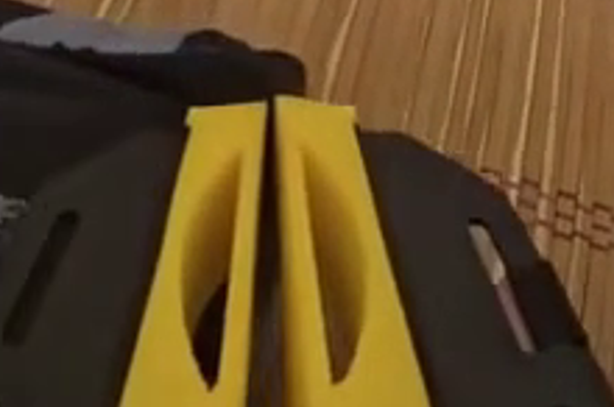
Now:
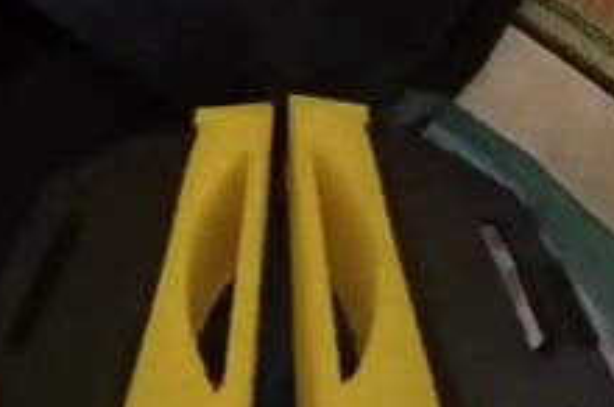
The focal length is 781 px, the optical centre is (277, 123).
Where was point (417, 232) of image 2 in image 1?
on the gripper
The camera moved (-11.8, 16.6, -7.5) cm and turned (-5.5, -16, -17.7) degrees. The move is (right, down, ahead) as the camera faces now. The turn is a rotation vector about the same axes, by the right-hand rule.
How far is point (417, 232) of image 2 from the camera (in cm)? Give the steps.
In image 1: it moves with the camera, so can't triangulate
Depth: about 9.2 cm
